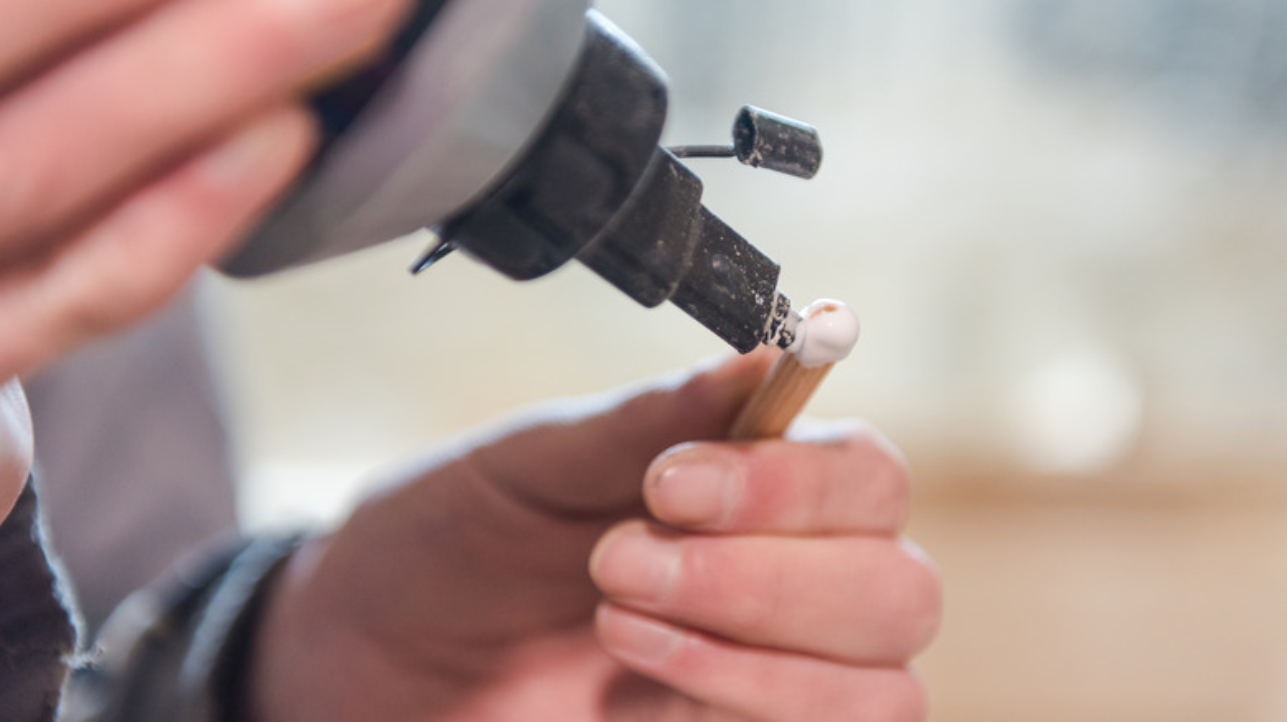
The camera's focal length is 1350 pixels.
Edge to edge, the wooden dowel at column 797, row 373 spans 7 millimetres.
